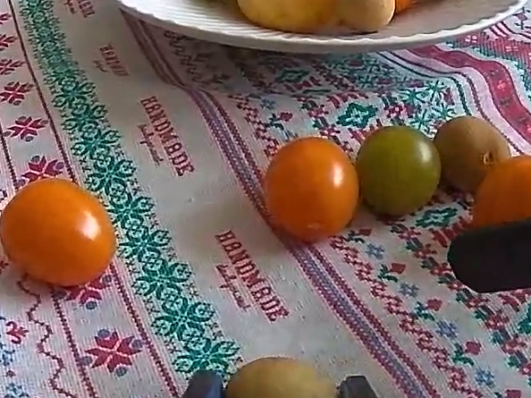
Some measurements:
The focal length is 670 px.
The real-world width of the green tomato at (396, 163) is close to 2.9 cm.
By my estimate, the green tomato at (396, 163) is 21.8 cm from the camera.
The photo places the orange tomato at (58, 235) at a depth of 19.2 cm.
